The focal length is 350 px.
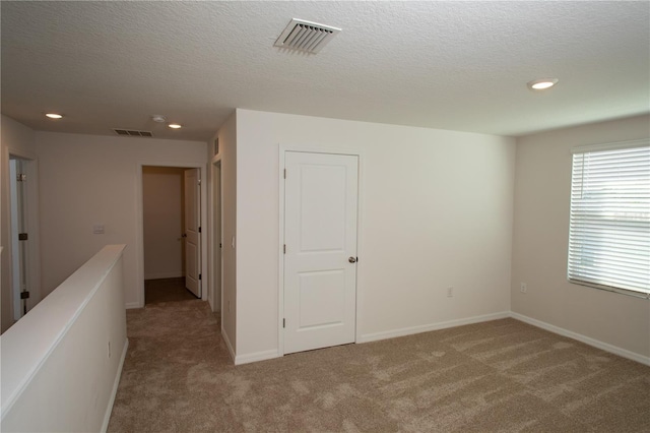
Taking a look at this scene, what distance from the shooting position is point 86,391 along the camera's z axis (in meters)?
1.88

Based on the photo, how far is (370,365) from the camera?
3.26 m

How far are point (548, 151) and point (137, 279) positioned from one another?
5575mm

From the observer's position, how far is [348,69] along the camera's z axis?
7.12 feet

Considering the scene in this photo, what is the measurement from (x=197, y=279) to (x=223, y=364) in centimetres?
237

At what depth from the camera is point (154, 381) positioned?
2.92 m

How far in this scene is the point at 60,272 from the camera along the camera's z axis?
454 centimetres

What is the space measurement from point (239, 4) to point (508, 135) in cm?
403

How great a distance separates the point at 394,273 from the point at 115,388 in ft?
9.29

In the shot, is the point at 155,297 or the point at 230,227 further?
the point at 155,297

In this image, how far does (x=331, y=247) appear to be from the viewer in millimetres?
3652

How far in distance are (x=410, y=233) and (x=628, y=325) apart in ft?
7.55

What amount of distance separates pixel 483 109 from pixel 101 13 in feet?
9.47

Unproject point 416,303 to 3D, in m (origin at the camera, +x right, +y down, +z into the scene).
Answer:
(1.09, 1.03, 4.12)

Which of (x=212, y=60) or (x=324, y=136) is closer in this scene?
(x=212, y=60)

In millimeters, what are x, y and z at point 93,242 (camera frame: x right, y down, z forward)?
(-3089, 346, 4652)

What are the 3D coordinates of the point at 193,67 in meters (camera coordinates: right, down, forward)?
(-0.81, -0.92, 2.14)

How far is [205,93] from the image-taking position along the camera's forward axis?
105 inches

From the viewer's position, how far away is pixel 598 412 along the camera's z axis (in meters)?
2.59

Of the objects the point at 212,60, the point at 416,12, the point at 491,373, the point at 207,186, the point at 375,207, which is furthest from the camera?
the point at 207,186

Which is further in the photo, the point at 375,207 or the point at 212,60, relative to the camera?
the point at 375,207

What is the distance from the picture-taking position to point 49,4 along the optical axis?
56.9 inches

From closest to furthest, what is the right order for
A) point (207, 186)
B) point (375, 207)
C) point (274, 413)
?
point (274, 413), point (375, 207), point (207, 186)
